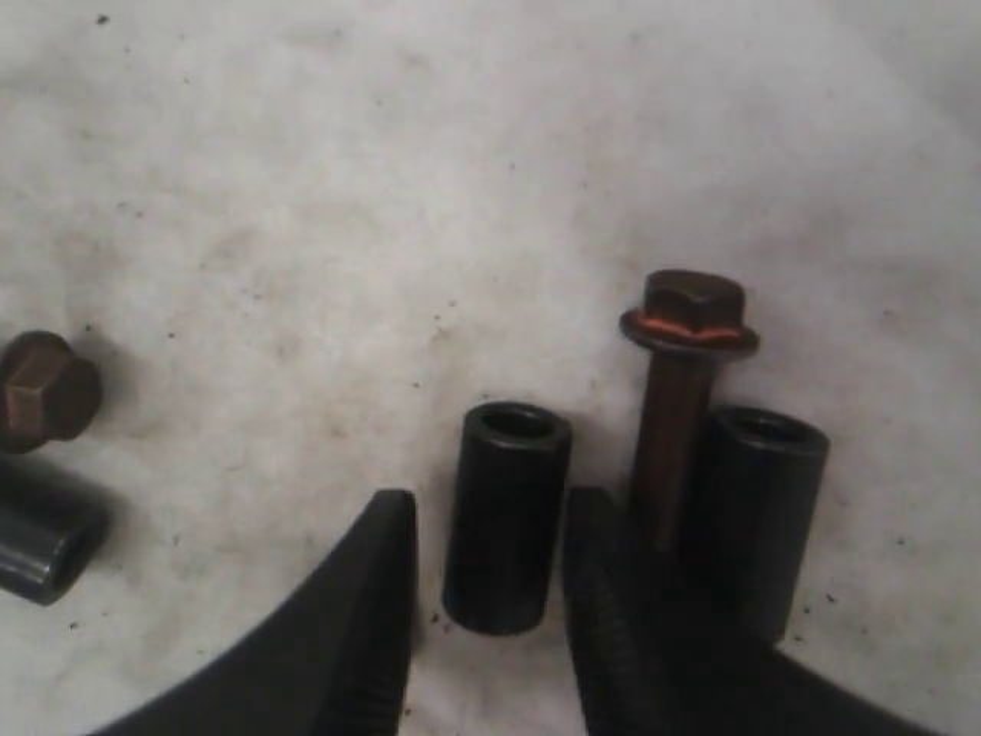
The distance from the camera to the rusty bolt comes out to 0.11 m.
In the real world, the longest dimension of the black sleeve is about 0.04 m.
Seen from the camera, the black sleeve lies at a depth of 0.11 m.
From the rusty bolt seen at column 678, row 402 to the black sleeve seen at column 506, row 462 it is 0.03 m.
